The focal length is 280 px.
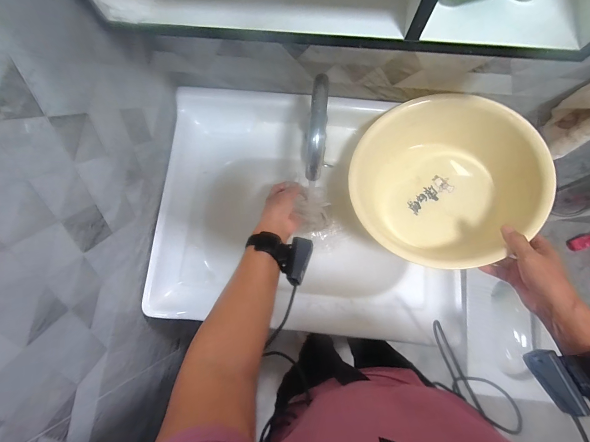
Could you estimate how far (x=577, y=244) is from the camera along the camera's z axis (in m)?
1.262

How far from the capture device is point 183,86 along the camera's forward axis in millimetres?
572

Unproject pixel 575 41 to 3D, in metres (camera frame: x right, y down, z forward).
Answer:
(0.298, -0.192, 0.293)

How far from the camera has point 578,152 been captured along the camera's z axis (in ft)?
2.437

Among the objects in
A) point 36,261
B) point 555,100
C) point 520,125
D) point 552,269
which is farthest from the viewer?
point 555,100

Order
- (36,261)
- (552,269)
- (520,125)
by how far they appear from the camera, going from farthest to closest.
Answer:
(520,125), (552,269), (36,261)

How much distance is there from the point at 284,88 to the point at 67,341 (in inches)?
21.71

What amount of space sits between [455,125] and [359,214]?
0.260 metres

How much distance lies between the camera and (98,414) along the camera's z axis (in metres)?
0.439

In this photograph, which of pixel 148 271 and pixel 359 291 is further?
pixel 359 291

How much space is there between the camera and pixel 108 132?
0.412 meters

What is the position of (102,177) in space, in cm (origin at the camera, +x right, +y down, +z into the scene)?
(-28.7, -6.5, 41.0)

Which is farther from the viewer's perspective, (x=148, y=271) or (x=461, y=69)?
(x=148, y=271)

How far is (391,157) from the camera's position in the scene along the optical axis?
1.912 feet

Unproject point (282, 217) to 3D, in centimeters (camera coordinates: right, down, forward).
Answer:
(-2.1, -0.6, 45.7)

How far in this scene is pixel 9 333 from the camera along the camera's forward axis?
29.5cm

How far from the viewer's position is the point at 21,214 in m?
0.300

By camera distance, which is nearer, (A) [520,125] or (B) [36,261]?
(B) [36,261]

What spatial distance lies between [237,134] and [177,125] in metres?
0.125

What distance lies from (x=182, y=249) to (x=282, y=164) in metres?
0.297

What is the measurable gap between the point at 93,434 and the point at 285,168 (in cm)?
59.6

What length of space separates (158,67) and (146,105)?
7.6 cm

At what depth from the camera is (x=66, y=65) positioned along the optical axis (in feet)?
1.102
